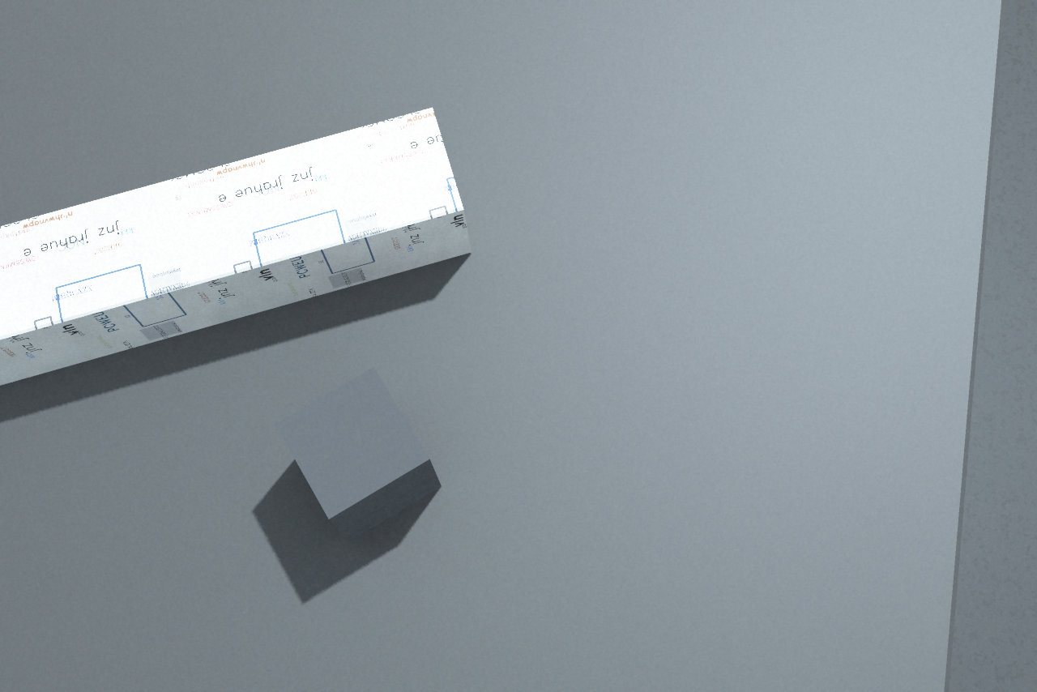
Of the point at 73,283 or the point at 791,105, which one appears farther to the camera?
the point at 791,105

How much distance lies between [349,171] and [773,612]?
20.6cm

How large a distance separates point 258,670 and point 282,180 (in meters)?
0.17

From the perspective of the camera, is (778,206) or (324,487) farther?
(778,206)

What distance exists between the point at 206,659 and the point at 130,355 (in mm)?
114

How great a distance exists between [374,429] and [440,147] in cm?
10.4

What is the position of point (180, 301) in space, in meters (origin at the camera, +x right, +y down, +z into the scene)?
(-0.116, -0.015, 0.424)

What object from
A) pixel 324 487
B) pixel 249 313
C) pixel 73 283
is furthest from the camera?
pixel 249 313

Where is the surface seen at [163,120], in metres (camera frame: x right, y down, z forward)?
(-0.138, -0.088, 0.480)

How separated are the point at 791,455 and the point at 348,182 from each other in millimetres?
179

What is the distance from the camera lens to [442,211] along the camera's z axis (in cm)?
42.1

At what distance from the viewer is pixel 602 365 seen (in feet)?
1.44

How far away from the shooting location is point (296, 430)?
1.300 ft

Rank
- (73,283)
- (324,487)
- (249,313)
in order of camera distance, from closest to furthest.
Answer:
(324,487)
(73,283)
(249,313)

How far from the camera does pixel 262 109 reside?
1.575 ft

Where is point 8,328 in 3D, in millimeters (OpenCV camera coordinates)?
(-170, -6, 413)

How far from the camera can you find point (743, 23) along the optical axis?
0.48 metres

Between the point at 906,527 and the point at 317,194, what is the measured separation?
0.23 meters

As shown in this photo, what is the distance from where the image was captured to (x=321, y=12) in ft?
1.62

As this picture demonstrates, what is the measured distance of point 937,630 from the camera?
40.2cm

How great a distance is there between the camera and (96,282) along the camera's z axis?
0.42 metres

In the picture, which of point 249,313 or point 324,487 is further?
point 249,313

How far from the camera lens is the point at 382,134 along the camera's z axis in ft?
1.42
